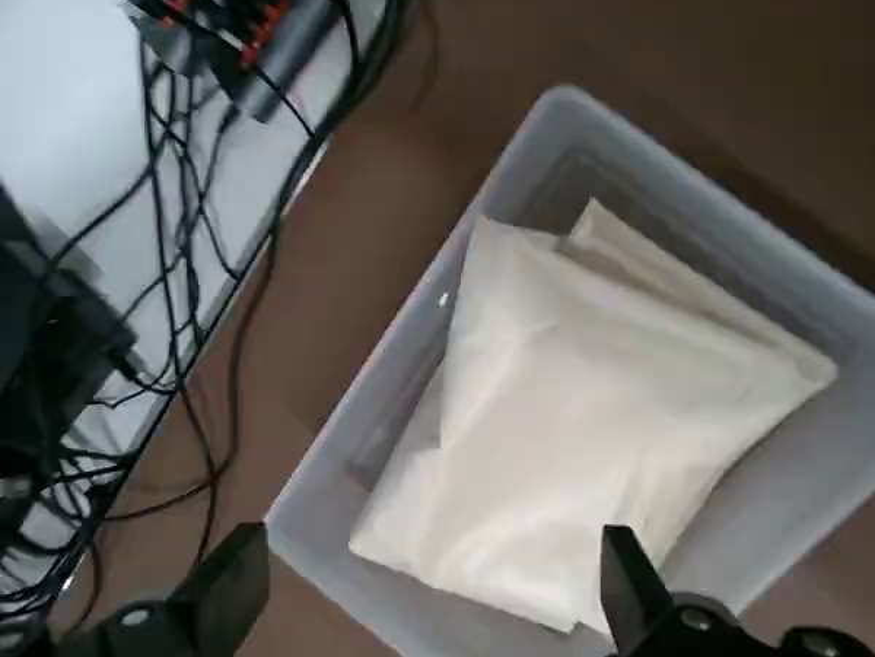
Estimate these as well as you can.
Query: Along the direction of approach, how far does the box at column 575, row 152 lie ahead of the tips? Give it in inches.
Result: 9.1 in
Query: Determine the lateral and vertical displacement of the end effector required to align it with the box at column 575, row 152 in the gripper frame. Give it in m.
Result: Right 0.073 m, up 0.151 m
